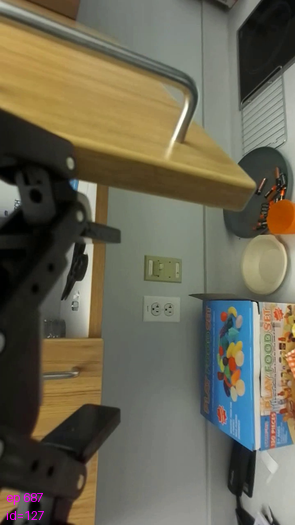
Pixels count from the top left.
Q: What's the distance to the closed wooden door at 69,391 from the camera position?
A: The distance between the lens and the closed wooden door at 69,391 is 37.0cm.
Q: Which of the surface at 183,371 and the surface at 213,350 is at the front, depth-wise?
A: Weighing the surface at 183,371 against the surface at 213,350 for camera distance, the nearer is the surface at 213,350.
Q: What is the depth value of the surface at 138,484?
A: From where the picture was taken, the surface at 138,484 is about 75.7cm away.
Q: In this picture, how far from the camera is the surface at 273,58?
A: The surface at 273,58 lies at roughly 87.4cm from the camera.
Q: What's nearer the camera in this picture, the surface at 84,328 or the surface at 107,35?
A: Of the surface at 107,35 and the surface at 84,328, the one nearer the lens is the surface at 84,328.
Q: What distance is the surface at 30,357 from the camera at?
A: From the lens, the surface at 30,357 is about 9.2cm away.
